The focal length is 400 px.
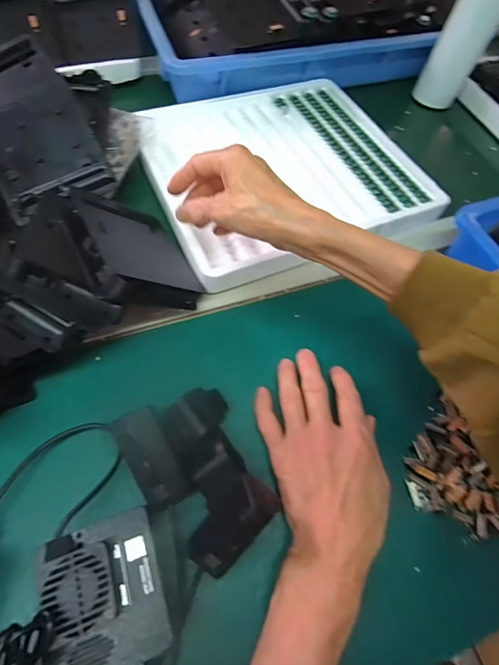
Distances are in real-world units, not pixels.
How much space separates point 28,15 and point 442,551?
778mm

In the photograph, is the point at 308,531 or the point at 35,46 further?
the point at 35,46

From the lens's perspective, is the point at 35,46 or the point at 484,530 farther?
the point at 35,46

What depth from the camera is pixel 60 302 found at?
29.8 centimetres

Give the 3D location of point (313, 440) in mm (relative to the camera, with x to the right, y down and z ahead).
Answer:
(48, 78, 323)

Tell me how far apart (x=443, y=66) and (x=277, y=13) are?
0.269 meters

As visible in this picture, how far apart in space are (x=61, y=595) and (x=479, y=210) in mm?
470

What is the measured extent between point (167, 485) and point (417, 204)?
0.410 metres

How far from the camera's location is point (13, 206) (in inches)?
14.83

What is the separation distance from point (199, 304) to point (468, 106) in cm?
57.7

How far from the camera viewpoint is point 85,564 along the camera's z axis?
26.1 centimetres

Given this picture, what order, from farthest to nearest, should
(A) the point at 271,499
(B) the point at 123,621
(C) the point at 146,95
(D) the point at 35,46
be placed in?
(C) the point at 146,95 → (D) the point at 35,46 → (A) the point at 271,499 → (B) the point at 123,621

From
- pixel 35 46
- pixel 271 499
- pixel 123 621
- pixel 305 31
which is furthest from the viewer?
pixel 305 31

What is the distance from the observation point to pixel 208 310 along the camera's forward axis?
1.314 feet

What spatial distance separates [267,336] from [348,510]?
0.169m

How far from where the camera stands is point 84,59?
0.516 metres

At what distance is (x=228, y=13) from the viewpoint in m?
0.466

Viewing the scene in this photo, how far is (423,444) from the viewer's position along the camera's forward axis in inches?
14.42

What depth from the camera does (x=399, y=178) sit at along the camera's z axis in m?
0.489

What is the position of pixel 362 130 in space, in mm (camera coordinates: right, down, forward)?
(160, -290, 528)

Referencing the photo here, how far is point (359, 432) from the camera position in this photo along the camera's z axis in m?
0.323

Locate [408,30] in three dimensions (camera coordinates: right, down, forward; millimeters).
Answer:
(247, -471, 554)
